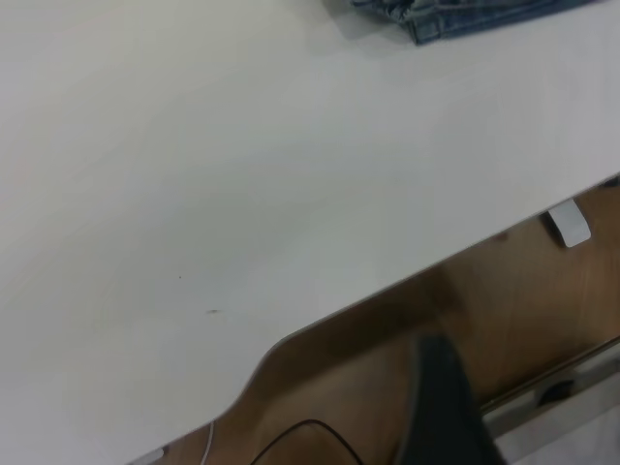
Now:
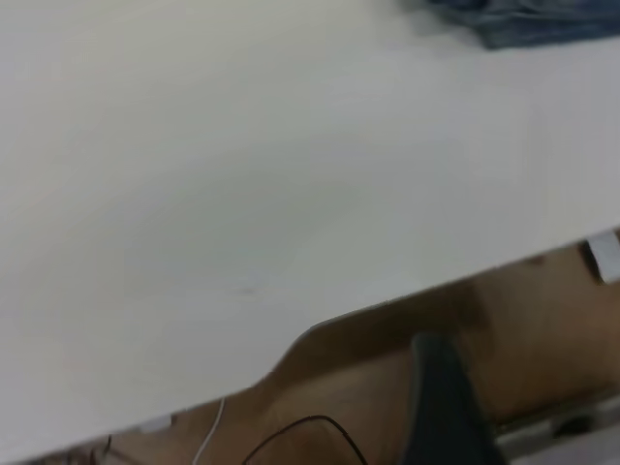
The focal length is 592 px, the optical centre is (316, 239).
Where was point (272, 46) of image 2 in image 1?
[203, 68]
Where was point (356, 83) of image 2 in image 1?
[293, 94]
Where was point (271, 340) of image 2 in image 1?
[242, 364]
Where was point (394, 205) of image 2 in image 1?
[347, 211]
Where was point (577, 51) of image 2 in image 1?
[504, 35]
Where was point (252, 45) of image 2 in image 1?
[183, 69]
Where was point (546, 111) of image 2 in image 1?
[481, 98]
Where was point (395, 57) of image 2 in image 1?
[327, 64]
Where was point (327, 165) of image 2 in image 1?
[275, 180]
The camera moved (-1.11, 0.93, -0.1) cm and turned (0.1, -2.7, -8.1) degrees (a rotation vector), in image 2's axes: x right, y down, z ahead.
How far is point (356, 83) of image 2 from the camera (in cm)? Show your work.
In image 1: (293, 94)
Lens distortion: small
Without the rotation = (293, 94) rotated by (-0.1, 2.7, 8.1) degrees = (341, 95)
Disparity in x = 341 - 356 = -15 px
Pixels from centre = 341 - 316 = 25 px
Depth = (focal length * move right - pixels from centre * move ahead) / disparity = (592 * (-1.11) - 25 * (-0.1)) / (-15) = (-657.12 - (-2.5)) / (-15) = -654.62 / (-15) = 43.6 cm
